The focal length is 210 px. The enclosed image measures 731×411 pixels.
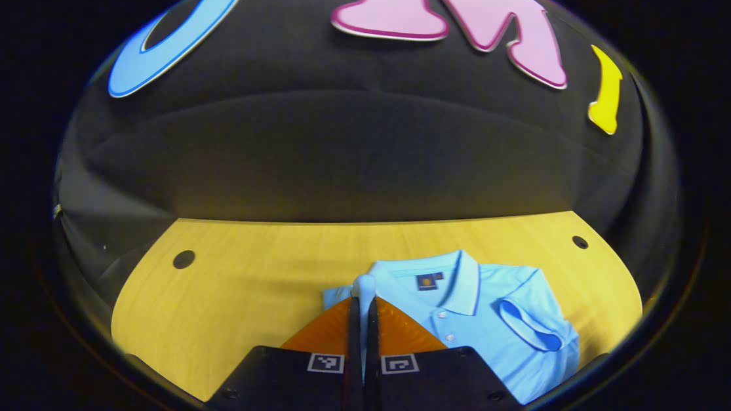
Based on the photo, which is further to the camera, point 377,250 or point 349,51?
point 377,250

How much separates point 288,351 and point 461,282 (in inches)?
9.50

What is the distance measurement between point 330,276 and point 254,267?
0.112m

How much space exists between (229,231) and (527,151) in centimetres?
52.5

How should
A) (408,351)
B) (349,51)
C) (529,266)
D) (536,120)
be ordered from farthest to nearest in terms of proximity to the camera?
(529,266) → (536,120) → (349,51) → (408,351)

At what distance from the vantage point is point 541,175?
28.0cm

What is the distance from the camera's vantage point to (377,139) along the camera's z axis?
0.234 metres

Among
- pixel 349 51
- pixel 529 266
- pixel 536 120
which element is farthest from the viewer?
pixel 529 266

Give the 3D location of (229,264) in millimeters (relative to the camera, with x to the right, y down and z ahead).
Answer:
(-205, 101, 261)

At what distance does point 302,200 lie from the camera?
0.300m

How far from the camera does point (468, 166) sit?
0.267 m

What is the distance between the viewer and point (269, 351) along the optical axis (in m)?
0.063

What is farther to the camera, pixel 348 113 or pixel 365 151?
pixel 365 151

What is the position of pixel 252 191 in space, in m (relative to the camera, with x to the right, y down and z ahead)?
(-0.167, -0.024, 0.281)

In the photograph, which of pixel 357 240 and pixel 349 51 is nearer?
pixel 349 51

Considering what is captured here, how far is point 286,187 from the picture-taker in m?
0.279

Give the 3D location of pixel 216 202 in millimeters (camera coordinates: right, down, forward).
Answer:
(-250, -6, 293)

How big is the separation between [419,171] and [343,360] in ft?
0.831

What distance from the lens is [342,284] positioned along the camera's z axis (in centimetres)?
24.9

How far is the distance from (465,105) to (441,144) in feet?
0.215

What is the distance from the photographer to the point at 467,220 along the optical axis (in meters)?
0.360

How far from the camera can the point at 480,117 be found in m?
0.212

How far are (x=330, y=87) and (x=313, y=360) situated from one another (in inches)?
9.52
